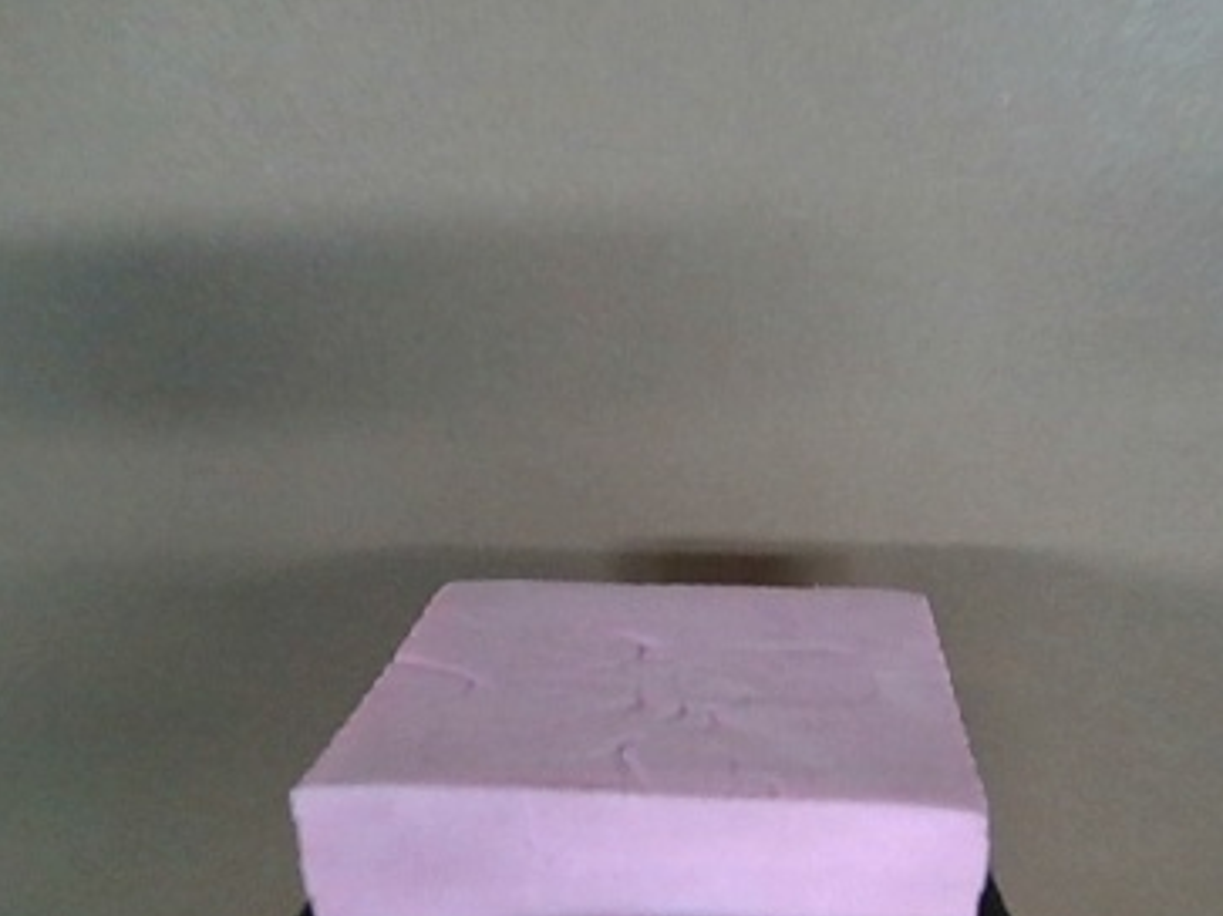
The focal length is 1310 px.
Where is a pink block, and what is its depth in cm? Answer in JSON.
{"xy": [648, 840], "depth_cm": 11.5}
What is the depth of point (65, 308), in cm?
20.6
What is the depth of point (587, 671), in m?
0.140
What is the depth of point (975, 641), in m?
0.203
